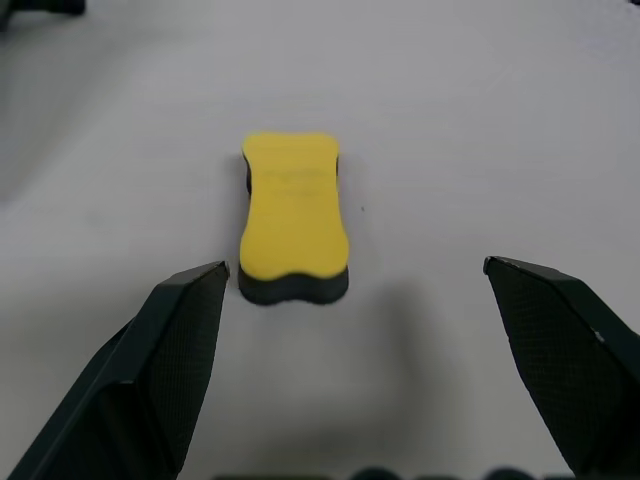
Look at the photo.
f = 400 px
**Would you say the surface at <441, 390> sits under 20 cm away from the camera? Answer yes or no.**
yes

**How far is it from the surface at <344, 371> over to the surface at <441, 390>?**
2.8 cm

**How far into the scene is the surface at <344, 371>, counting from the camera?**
11.7 cm

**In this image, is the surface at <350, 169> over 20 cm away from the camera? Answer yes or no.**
no

